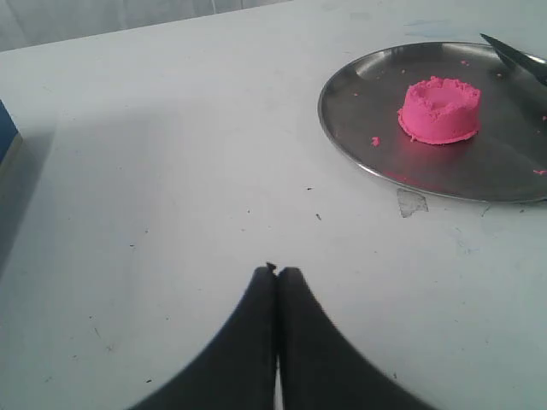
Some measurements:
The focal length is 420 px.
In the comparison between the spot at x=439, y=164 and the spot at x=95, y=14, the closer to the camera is the spot at x=439, y=164.
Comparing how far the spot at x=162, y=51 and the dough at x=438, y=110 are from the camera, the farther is the spot at x=162, y=51.
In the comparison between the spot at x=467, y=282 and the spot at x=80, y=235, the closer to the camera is the spot at x=467, y=282.
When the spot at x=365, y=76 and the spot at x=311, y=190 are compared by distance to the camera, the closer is the spot at x=311, y=190.
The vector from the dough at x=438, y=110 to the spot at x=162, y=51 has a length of 40 cm.
